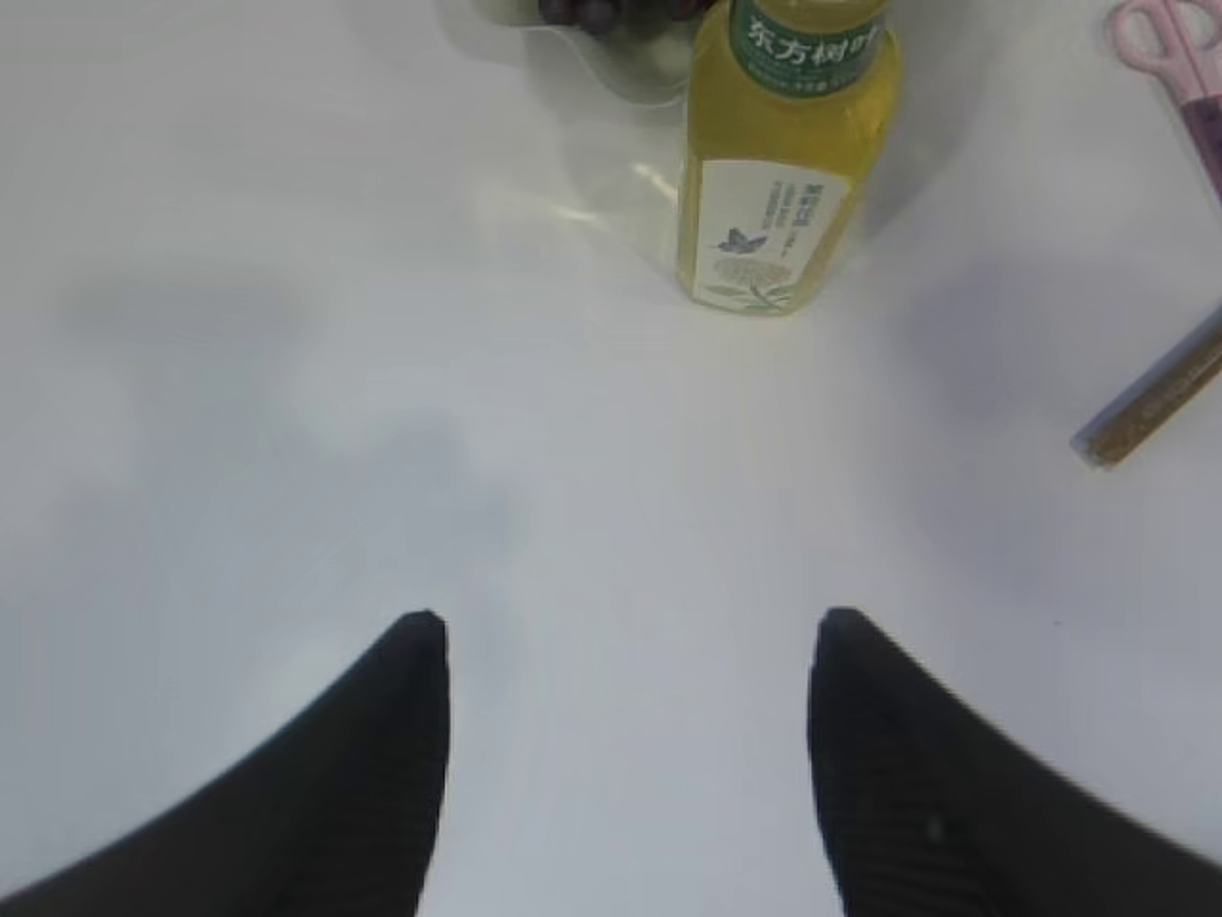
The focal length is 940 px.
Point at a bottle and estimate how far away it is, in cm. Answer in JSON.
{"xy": [795, 77], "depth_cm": 23.9}
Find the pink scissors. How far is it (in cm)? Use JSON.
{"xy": [1186, 65], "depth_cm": 40.0}
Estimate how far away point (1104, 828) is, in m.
0.073
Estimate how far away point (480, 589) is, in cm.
36.7
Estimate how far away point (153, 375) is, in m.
0.390
